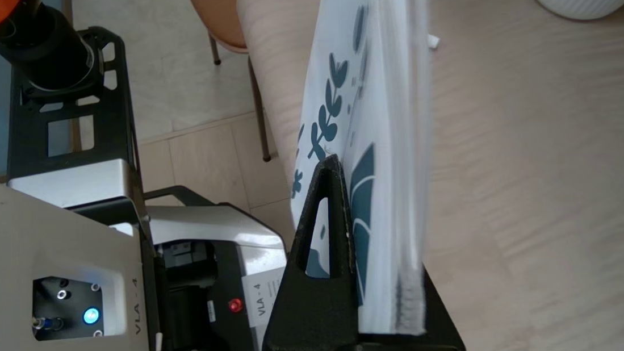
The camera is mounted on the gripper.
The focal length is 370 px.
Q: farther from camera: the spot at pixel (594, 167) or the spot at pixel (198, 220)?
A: The spot at pixel (198, 220)
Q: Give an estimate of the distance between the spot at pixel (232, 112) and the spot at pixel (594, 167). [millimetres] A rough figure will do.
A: 1170mm
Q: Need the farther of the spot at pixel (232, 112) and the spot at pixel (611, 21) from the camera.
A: The spot at pixel (232, 112)
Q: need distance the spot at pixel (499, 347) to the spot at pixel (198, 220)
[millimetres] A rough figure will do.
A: 726mm
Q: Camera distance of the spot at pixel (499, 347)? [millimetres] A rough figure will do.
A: 238mm
